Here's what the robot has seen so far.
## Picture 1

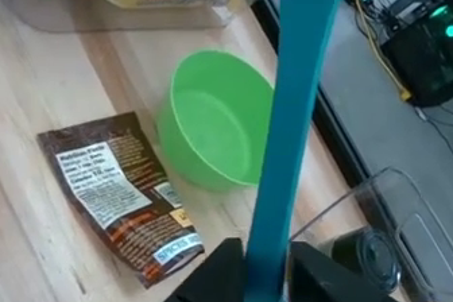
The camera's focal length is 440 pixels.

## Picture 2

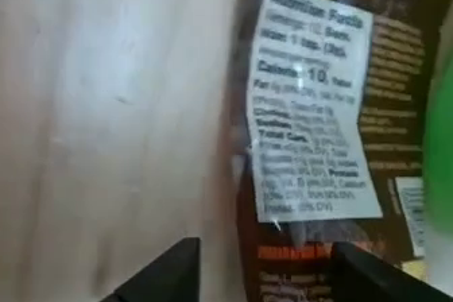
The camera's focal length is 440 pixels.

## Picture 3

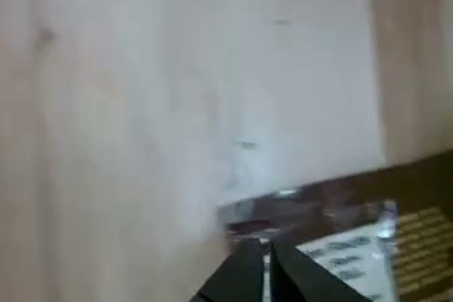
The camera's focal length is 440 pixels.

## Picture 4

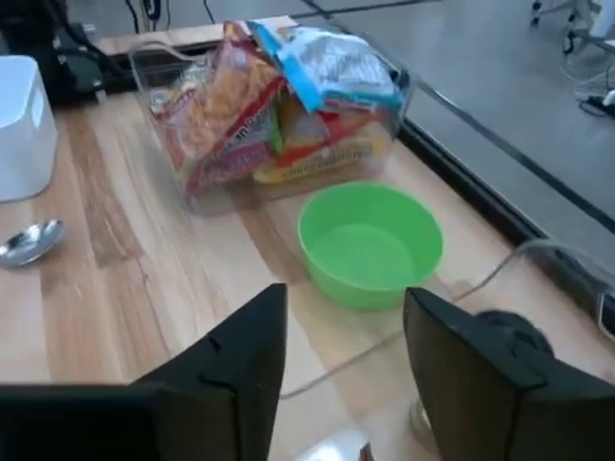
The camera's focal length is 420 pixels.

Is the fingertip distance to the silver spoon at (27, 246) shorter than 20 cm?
no
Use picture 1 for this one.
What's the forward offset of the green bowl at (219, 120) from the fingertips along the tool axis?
29.1 cm
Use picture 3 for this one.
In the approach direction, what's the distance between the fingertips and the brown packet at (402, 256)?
2.2 cm
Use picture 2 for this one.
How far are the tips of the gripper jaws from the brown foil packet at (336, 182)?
2.9 cm
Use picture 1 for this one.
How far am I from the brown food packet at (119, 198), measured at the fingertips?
20.4 cm
